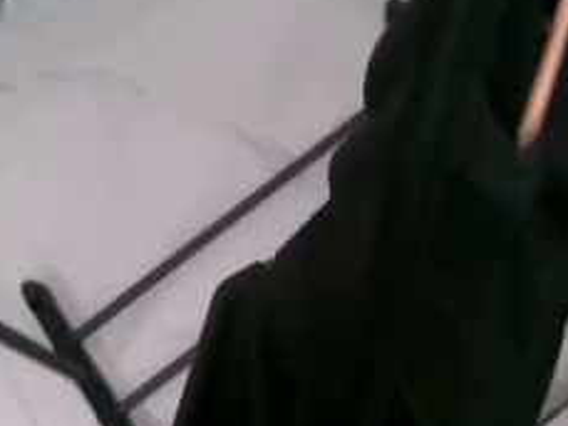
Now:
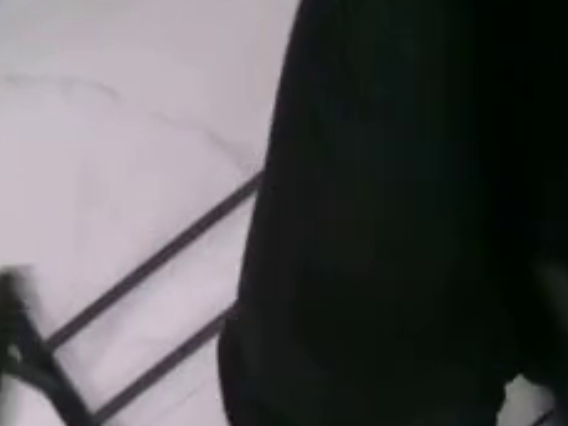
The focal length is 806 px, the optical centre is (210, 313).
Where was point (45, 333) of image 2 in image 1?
[75, 323]
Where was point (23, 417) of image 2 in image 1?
[53, 405]
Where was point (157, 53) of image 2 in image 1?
[185, 49]
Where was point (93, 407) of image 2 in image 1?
[120, 395]
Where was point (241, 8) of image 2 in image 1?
[268, 5]
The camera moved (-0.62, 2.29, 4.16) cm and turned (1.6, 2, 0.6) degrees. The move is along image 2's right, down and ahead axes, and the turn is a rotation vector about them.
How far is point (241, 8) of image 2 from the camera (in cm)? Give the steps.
In image 1: (268, 5)
Lens distortion: small
With the camera's turn undone = (268, 5) rotated by (-1.6, -2, -0.6) degrees = (236, 31)
Parallax in y = 31 - 8 = 23 px
Pixels from centre = 31 - 313 = -282 px
Depth = (focal length * move down - pixels from centre * move ahead) / parallax = (806 * 2.29 - (-282) * 4.16) / 23 = (1845.74 - (-1173.12)) / 23 = 3018.86 / 23 = 131.3 cm
